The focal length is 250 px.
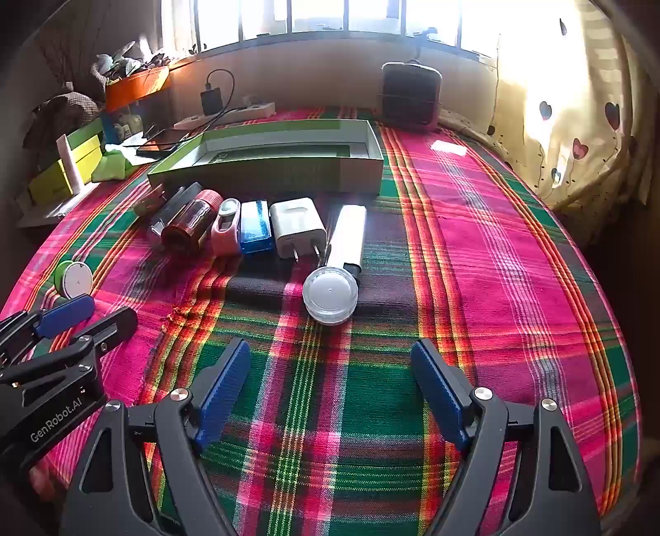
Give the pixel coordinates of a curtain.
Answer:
(577, 103)

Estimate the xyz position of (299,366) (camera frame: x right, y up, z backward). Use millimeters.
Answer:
(-14, -44, -117)

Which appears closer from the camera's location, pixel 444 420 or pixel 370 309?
pixel 444 420

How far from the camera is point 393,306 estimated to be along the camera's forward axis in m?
0.138

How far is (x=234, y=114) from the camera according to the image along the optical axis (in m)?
0.461

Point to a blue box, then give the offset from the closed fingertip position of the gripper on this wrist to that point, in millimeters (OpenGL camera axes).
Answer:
(256,230), offset (-49, 68, -36)

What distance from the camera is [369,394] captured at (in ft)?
0.351

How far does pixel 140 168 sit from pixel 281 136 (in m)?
0.274

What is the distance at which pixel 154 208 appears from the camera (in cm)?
20.8

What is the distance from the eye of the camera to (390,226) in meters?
0.190

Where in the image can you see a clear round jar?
[330, 295]

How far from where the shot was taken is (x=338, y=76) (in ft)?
1.591

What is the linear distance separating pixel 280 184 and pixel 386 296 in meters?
0.144

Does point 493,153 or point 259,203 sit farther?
point 493,153

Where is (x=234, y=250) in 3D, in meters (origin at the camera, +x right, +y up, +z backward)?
(-0.062, 0.017, -0.161)

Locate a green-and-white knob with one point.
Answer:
[73, 279]

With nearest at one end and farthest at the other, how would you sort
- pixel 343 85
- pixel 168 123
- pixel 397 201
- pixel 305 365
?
pixel 305 365
pixel 397 201
pixel 343 85
pixel 168 123

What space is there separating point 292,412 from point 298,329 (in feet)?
0.147

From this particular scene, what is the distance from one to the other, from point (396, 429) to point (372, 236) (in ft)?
0.427

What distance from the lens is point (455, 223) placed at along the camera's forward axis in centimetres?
19.5

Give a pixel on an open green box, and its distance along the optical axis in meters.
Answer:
(264,173), 0.210 meters

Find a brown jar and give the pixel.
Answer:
(187,224)

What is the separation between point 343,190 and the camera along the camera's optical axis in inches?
8.75
